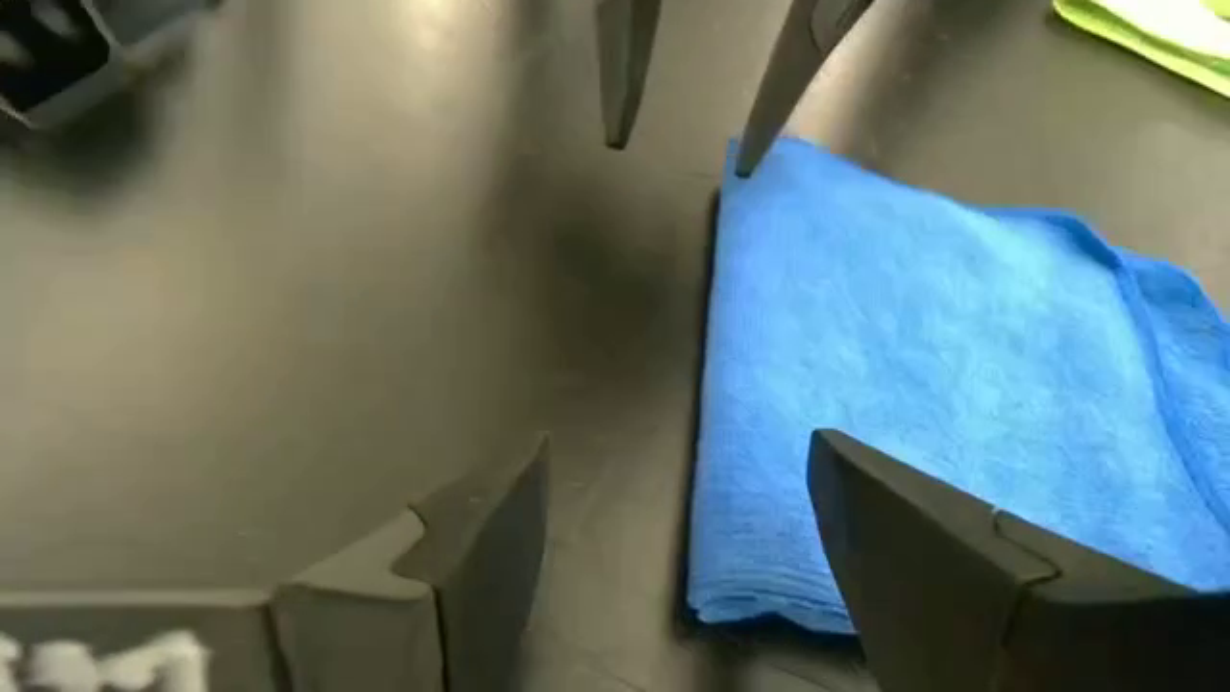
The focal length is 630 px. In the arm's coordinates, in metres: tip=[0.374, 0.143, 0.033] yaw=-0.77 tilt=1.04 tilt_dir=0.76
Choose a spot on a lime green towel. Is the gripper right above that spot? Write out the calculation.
Lime green towel: at (1173, 29)
Spot straight below the gripper: (653, 543)
Gap right in the picture ≈ 0.271 m
Gap up in the picture ≈ 0.267 m
Picture right, in the arm's axes = (cos(yaw), sin(yaw)) = (cos(-0.77), sin(-0.77)) = (0.718, -0.696)
Picture up, in the arm's axes = (-sin(yaw), cos(yaw)) = (0.696, 0.718)
Move = gap right × picture right + gap up × picture up = 0.271 × (0.718, -0.696) + 0.267 × (0.696, 0.718) = (0.380, 0.003) m
Target = tip + move = (0.374, 0.143) + (0.380, 0.003) = (0.754, 0.146) m
Distance to move = √(0.380² + 0.003²) = 0.380 m
Lined up (within 0.02 m)? 0.380 ≥ 0.02, so no
